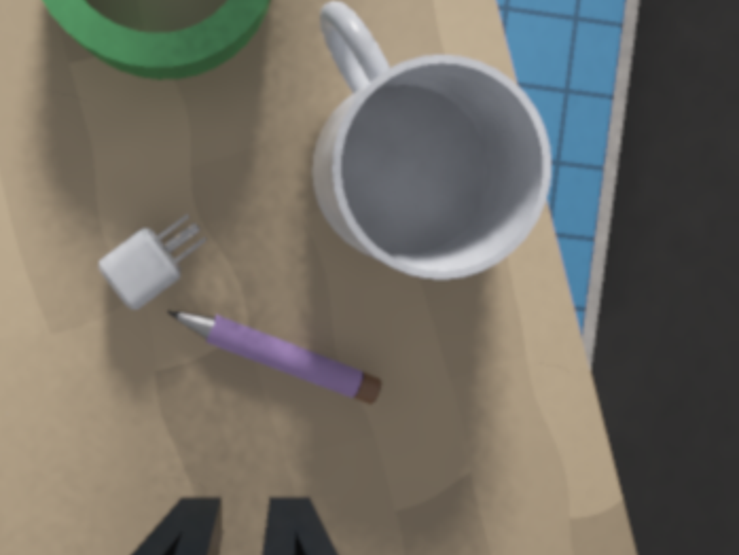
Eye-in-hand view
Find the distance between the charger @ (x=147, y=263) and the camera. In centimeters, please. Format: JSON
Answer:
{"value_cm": 40.6}
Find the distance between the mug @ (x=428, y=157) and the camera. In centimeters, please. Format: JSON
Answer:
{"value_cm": 44.5}
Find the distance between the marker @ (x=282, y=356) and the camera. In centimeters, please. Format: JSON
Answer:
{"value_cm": 43.4}
